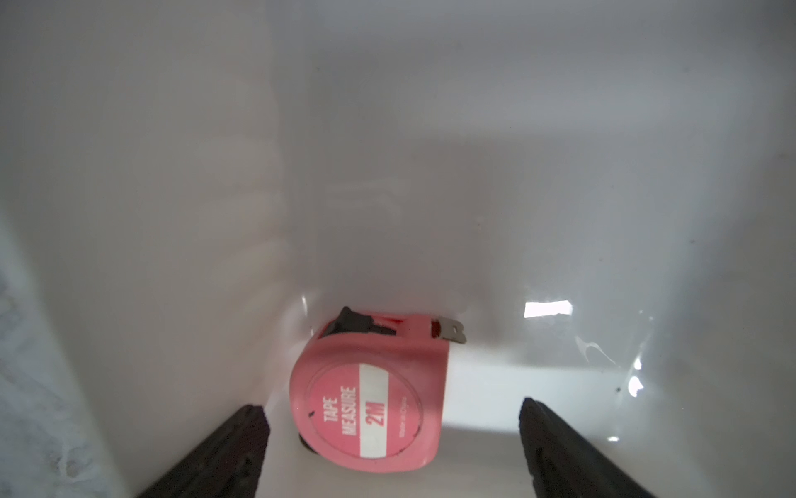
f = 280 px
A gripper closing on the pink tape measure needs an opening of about 5 cm.
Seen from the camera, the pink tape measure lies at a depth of 9 cm.
